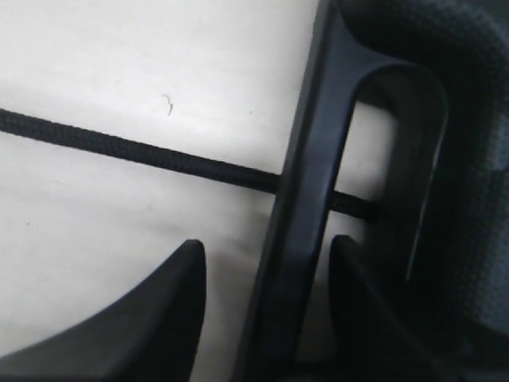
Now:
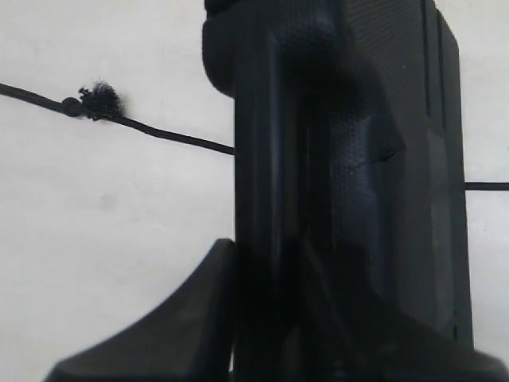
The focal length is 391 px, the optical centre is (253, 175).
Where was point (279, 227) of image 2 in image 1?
moved
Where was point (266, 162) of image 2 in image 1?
moved
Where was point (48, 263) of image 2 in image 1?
out of view
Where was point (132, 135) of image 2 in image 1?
out of view
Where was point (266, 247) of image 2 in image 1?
moved
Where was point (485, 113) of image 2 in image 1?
out of view
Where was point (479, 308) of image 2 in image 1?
out of view
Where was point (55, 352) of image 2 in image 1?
out of view
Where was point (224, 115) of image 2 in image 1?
[42, 44]
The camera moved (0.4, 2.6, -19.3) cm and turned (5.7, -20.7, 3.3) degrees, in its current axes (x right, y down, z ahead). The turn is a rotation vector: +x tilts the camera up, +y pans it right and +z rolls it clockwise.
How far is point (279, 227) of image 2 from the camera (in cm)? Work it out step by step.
In image 1: it moved, so can't triangulate
Depth: about 10.9 cm
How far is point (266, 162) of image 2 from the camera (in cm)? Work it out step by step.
In image 1: it moved, so can't triangulate
Depth: about 11.1 cm
